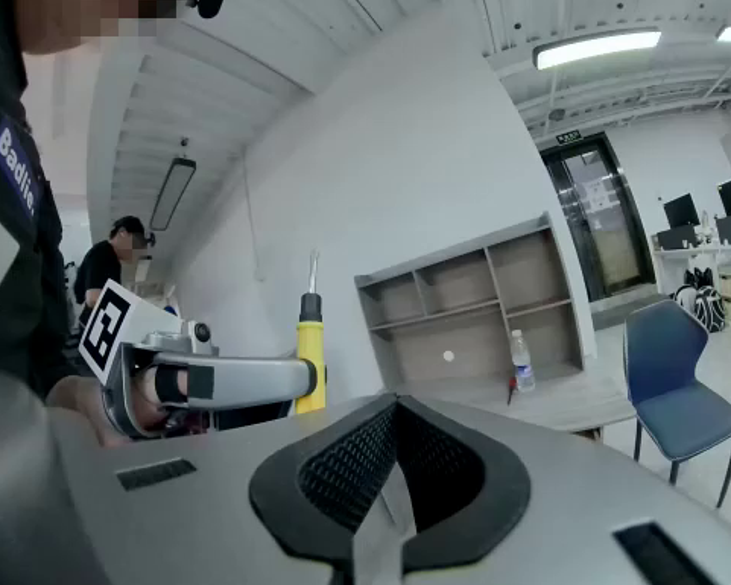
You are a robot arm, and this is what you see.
the screwdriver @ (x=310, y=356) depth (centimeters)	15
the surface at (x=216, y=330) depth beyond the surface at (x=300, y=246) (centimeters)	91
relative depth the surface at (x=344, y=132) wrt the surface at (x=479, y=435) (centimeters)	111
the surface at (x=392, y=245) observed depth (centimeters)	108
Euclidean distance the surface at (x=216, y=330) to the surface at (x=344, y=132) (centimeters)	234
the surface at (x=231, y=330) depth value (centimeters)	213
the surface at (x=272, y=166) depth (from camera) (centimeters)	158
